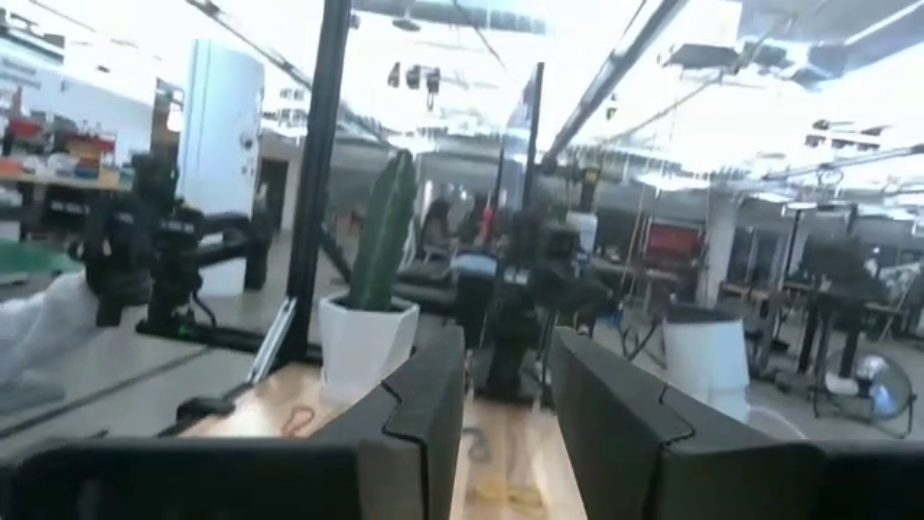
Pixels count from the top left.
**Question:** Tell me how far into the scene the green plant sits, measured from the camera.
**Answer:** 0.654 meters or so.

**Question:** For my lab report, what is the width of the green plant?
**Answer:** I'd estimate 0.062 meters.

**Question:** What is the longest dimension of the green plant?
**Answer:** close to 0.231 meters

